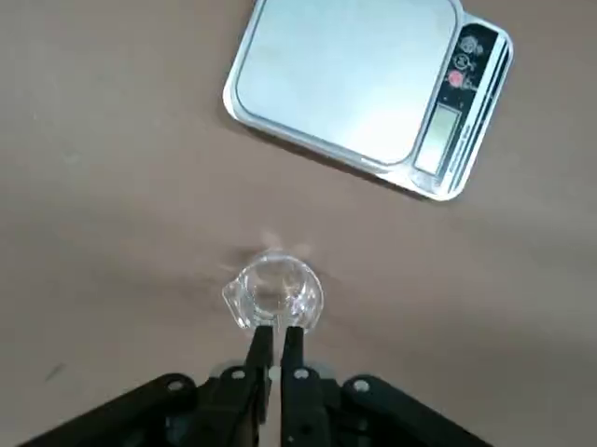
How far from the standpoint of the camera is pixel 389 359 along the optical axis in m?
0.31

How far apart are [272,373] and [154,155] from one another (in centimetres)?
20.8

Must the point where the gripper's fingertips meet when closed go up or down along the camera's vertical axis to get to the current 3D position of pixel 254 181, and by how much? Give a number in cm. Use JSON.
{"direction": "up", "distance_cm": 9.0}

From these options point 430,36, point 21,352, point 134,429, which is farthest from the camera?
point 21,352

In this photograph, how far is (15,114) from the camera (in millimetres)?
280

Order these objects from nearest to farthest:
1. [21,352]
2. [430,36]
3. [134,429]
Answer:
[134,429], [430,36], [21,352]

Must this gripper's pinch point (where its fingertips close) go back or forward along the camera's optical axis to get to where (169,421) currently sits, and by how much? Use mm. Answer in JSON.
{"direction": "back", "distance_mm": 57}

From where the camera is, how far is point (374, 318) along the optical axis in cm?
31.1

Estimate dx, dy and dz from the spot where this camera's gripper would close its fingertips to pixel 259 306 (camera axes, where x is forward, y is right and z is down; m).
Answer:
(0.109, -0.021, 0.007)

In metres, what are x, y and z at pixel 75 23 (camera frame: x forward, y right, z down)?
(0.281, -0.176, -0.161)

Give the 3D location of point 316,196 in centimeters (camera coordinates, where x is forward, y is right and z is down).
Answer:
(30.2, 1.4, -2.6)

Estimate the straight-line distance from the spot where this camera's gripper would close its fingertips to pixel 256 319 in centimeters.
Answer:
11.3

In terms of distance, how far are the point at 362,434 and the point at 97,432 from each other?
67 mm

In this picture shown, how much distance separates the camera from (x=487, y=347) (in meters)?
0.32

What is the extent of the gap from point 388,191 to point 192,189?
0.533 ft

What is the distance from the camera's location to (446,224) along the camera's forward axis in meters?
0.31

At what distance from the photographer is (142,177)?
0.29 m

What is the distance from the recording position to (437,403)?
320 mm

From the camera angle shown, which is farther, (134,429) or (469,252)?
(469,252)

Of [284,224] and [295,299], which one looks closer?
[295,299]

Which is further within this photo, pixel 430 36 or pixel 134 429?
pixel 430 36

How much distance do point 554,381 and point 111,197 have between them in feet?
1.38

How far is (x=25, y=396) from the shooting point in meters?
0.29

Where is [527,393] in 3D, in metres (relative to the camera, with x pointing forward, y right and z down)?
(0.327, 0.207, 0.151)

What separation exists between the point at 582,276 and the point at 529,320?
2.51 inches

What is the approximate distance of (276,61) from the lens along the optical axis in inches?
10.23

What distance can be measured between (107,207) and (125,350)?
4.67 inches
